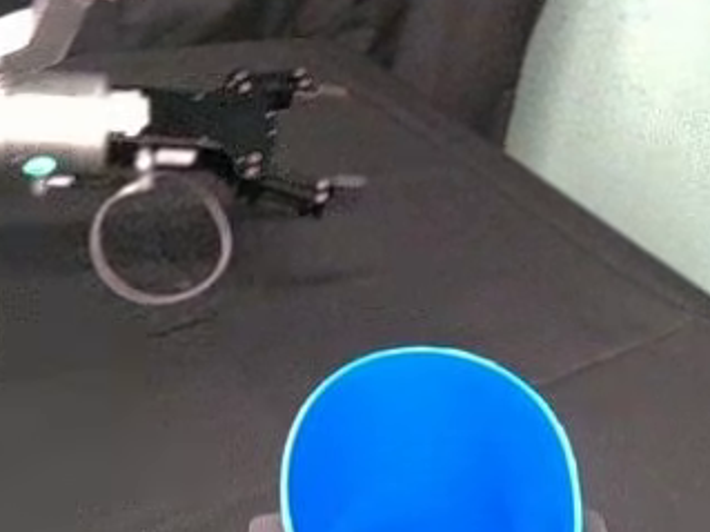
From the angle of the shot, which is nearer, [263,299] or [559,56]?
[263,299]

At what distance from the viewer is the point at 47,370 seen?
1.656 ft

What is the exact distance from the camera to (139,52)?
91.9cm

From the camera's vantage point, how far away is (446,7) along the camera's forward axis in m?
0.974

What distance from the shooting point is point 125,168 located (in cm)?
50.4

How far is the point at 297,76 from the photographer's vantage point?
56.3 centimetres

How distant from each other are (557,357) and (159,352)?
0.832 ft

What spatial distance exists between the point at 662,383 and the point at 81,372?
360 millimetres

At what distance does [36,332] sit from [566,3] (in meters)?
0.805

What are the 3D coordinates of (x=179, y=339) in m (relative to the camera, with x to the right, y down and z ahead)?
(-0.108, 0.045, 0.542)

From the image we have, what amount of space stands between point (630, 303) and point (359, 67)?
1.476ft

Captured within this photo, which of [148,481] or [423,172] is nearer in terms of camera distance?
[148,481]

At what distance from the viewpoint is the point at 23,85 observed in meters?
0.469

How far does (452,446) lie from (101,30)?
818mm

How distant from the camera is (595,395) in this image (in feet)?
1.789

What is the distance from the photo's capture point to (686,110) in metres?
0.962

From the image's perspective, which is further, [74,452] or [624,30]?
[624,30]

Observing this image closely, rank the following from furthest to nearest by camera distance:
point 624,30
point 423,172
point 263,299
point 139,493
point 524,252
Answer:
point 624,30 > point 423,172 > point 524,252 > point 263,299 > point 139,493

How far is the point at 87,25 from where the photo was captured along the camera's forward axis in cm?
89.3

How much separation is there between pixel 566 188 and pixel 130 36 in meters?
0.585

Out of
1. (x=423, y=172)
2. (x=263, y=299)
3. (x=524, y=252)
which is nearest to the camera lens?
(x=263, y=299)

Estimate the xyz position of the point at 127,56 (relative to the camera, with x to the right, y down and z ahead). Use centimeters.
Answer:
(-23.3, -21.5, 90.3)

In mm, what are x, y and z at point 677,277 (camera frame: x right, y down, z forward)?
(249, 9, 672)
